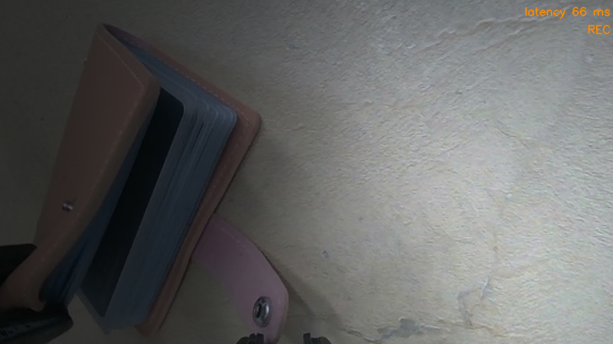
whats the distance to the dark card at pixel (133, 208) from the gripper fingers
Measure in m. approx. 0.062 m
